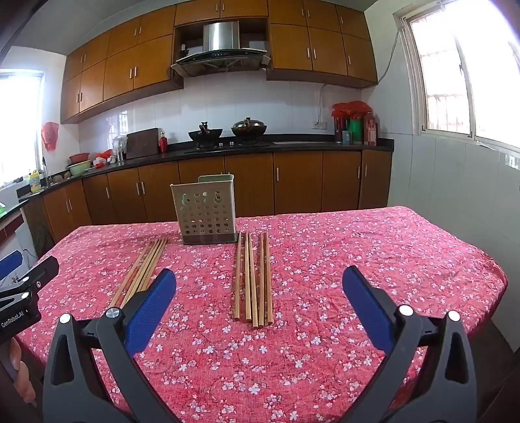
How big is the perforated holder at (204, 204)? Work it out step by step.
Actual size ≈ 15.8 cm
Opposite edges: (201, 176), (206, 243)
Size in pixels = sqrt((206 - 201)^2 + (243 - 176)^2) = 67 px
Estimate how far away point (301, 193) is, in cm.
168.4
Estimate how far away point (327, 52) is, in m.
1.414
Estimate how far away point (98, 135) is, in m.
1.821
